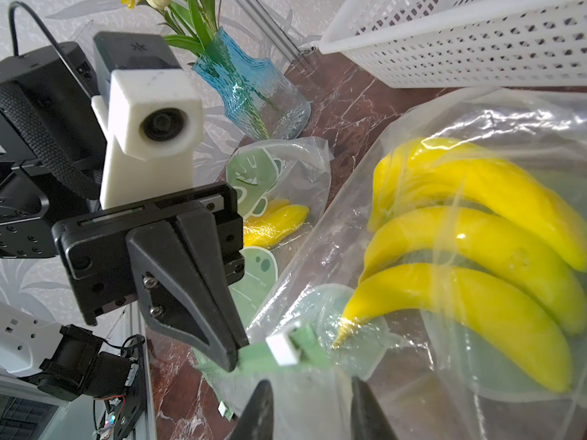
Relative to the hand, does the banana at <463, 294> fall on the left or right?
right

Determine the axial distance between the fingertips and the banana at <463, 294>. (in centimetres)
8

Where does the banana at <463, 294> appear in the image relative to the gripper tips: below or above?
above

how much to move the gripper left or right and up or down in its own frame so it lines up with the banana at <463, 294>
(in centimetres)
right by 9 and down by 3

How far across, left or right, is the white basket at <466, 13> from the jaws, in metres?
right by 0.10

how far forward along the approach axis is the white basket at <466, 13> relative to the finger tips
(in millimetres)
165

